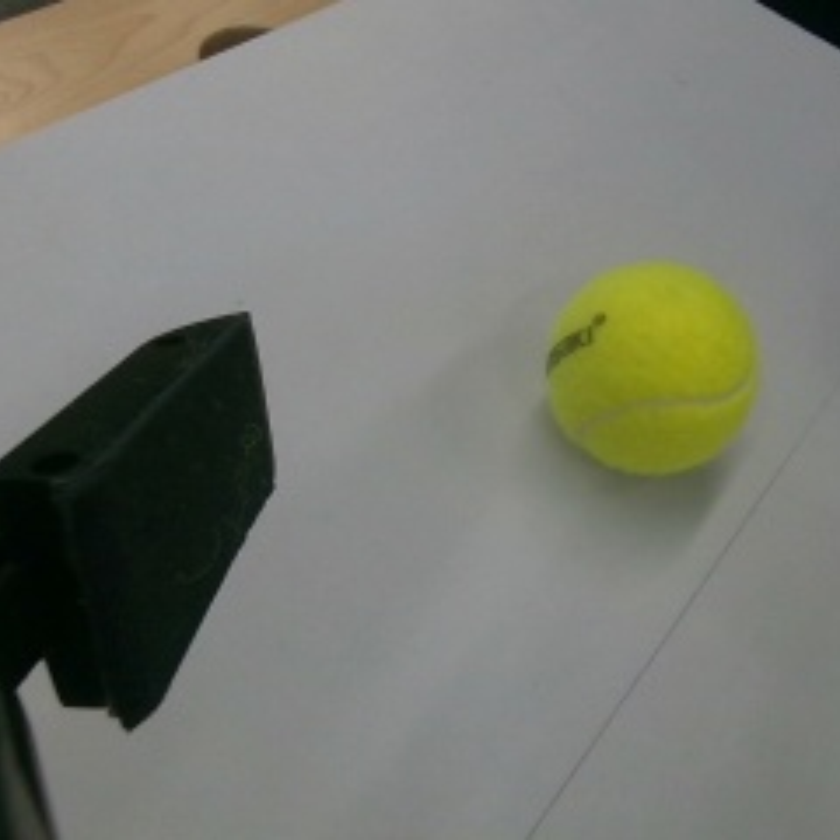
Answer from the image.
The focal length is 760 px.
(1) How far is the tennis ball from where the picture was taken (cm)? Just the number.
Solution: 21.1
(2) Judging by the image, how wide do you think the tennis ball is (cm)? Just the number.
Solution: 6.1
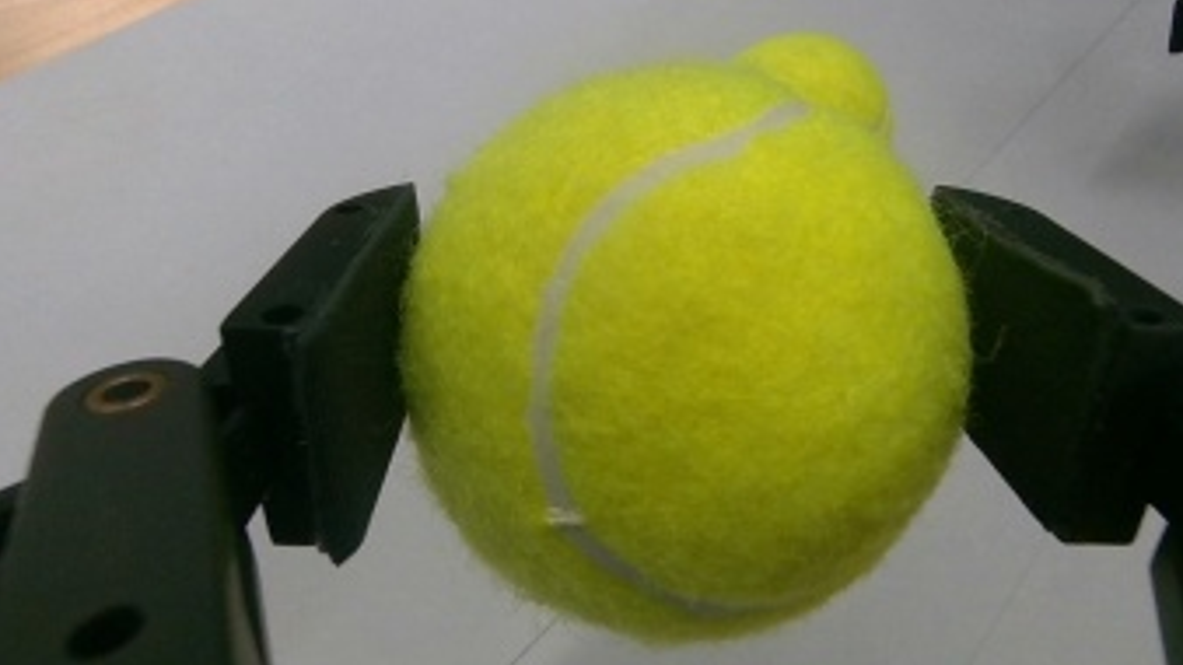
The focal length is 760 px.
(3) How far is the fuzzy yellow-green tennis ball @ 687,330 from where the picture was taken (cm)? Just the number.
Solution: 7.6
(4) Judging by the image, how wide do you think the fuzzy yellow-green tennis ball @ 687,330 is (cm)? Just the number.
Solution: 6.6
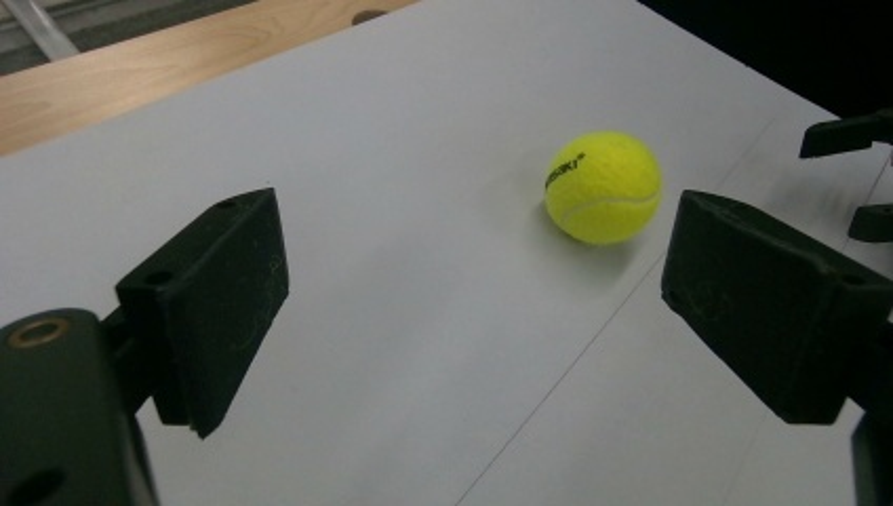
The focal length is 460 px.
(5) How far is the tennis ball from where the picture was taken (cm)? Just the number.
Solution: 24.3
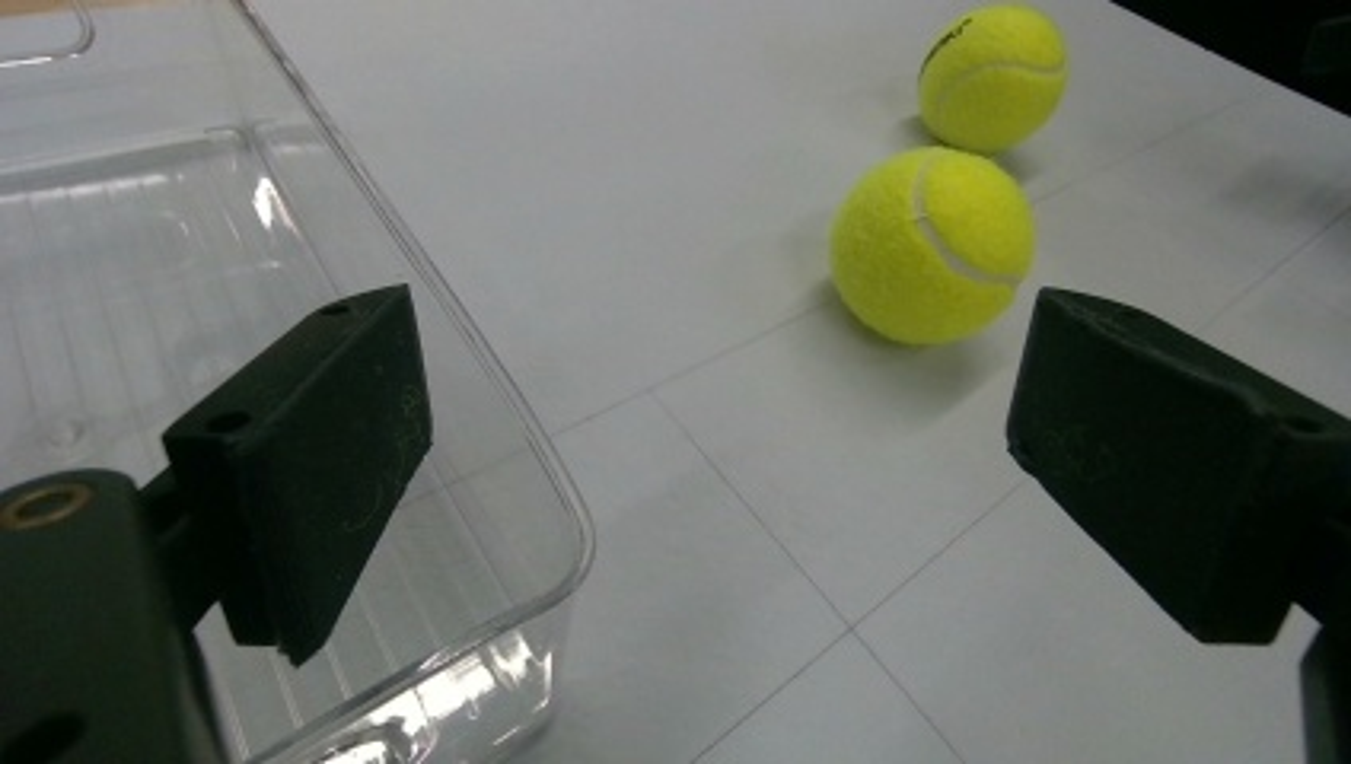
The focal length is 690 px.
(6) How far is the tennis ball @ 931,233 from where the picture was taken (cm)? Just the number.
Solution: 20.9
